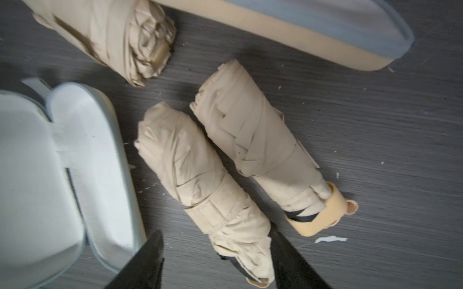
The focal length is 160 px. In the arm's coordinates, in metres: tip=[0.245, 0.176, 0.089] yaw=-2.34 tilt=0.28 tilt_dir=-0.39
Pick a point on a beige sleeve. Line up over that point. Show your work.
Beige sleeve: pixel (176, 151)
Going straight down, the gripper lands at: (229, 201)
Gap right in the picture ≈ -0.040 m
Gap up in the picture ≈ 0.040 m
Picture right, in the arm's axes = (cos(yaw), sin(yaw)) = (cos(-2.34), sin(-2.34)) = (-0.696, -0.718)
Picture up, in the arm's axes = (-sin(yaw), cos(yaw)) = (0.718, -0.696)
Move = gap right × picture right + gap up × picture up = -0.040 × (-0.696, -0.718) + 0.040 × (0.718, -0.696) = (0.057, 0.001) m
Target = tip + move = (0.245, 0.176) + (0.057, 0.001) = (0.302, 0.177) m
Length of the move = √(0.057² + 0.001²) = 0.057 m
Lined up before the move (within 0.02 m)? 0.057 ≥ 0.02, so no
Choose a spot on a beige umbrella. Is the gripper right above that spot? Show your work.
Beige umbrella: pixel (246, 128)
Going straight down, the gripper lands at: (229, 201)
Gap right in the picture ≈ 0.012 m
Gap up in the picture ≈ 0.056 m
Picture right, in the arm's axes = (cos(yaw), sin(yaw)) = (cos(-2.34), sin(-2.34)) = (-0.696, -0.718)
Picture up, in the arm's axes = (-sin(yaw), cos(yaw)) = (0.718, -0.696)
Move = gap right × picture right + gap up × picture up = 0.012 × (-0.696, -0.718) + 0.056 × (0.718, -0.696) = (0.032, -0.048) m
Target = tip + move = (0.245, 0.176) + (0.032, -0.048) = (0.277, 0.128) m
Length of the move = √(0.032² + (-0.048)²) = 0.058 m
Lined up (within 0.02 m)? 0.058 ≥ 0.02, so no
